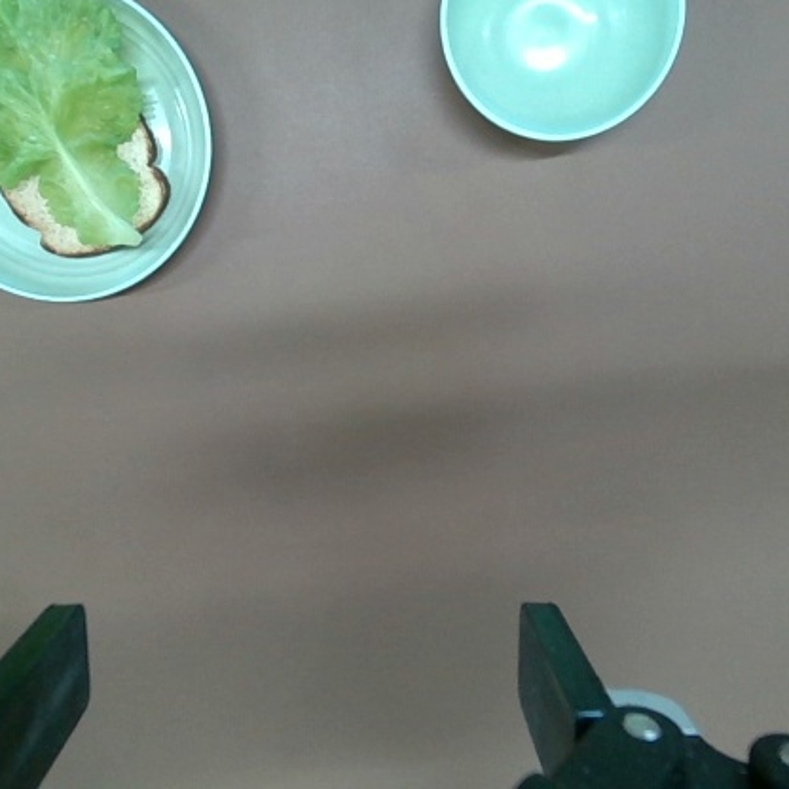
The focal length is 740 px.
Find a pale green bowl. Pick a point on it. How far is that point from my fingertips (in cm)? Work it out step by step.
Where the fingertips would meet: pixel (305, 619), depth ≈ 16.4 cm
Pale green bowl: pixel (562, 19), depth ≈ 44.5 cm
Forward = object depth - fingertip depth = 44.5 - 16.4 = 28.1 cm
Right of the fingertips ≈ 13.9 cm
Down from the fingertips ≈ -25.8 cm
Distance = sqrt(forward^2 + right^2 + down^2) = sqrt(28.1^2 + 13.9^2 + (-25.8)^2) = 40.6 cm
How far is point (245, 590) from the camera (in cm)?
53.6
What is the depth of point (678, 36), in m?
0.41
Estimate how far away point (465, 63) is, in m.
0.43
